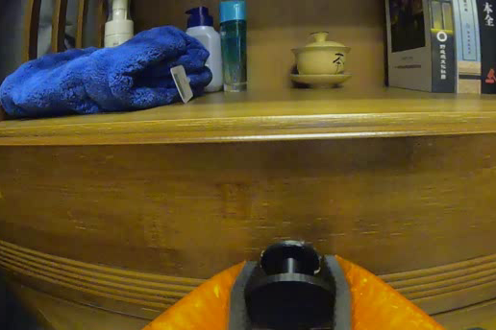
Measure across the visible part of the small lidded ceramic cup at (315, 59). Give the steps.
True size ~ 7.3 cm
Edge pixels: (293, 60), (345, 58)
Size in pixels = sqrt((345 - 293)**2 + (60 - 58)**2) = 52 px
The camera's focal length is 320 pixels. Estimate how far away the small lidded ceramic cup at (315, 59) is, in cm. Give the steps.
Distance = focal length * true size / size in pixels = 320 * 7.3 / 52 = 44.9 cm
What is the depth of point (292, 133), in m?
0.151
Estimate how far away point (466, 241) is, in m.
0.165
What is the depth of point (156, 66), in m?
0.234
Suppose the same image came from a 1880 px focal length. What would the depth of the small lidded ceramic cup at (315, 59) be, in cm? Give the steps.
Distance = focal length * true size / size in pixels = 1880 * 7.3 / 52 = 263.9 cm
